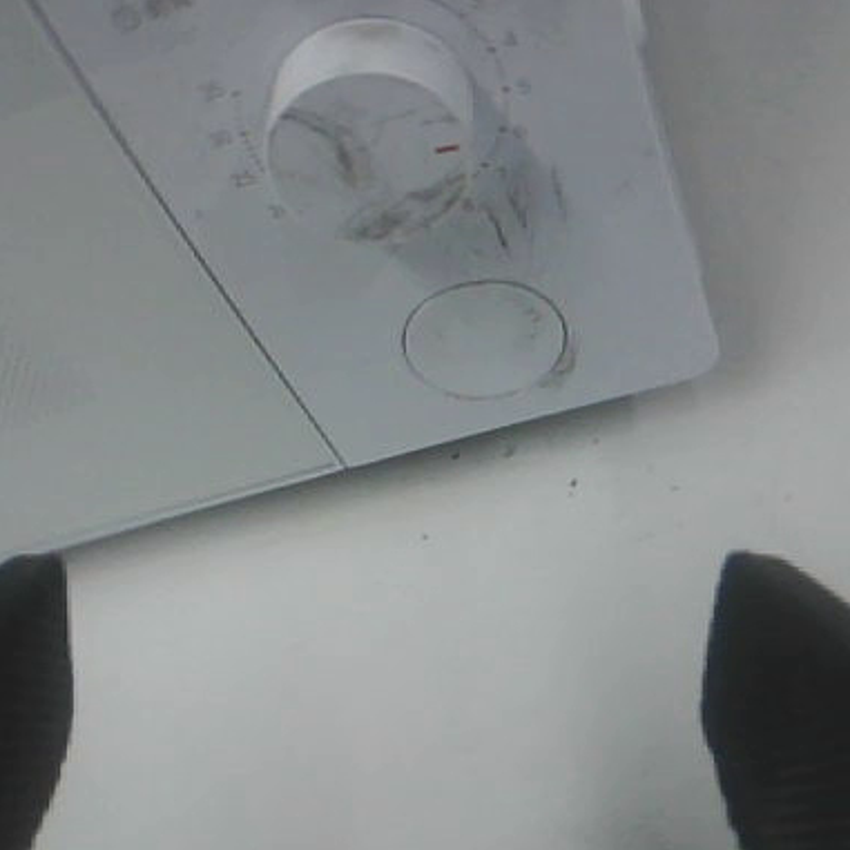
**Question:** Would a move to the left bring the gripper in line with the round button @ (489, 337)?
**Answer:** No

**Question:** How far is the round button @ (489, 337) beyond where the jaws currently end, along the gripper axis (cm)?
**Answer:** 12.4 centimeters ahead.

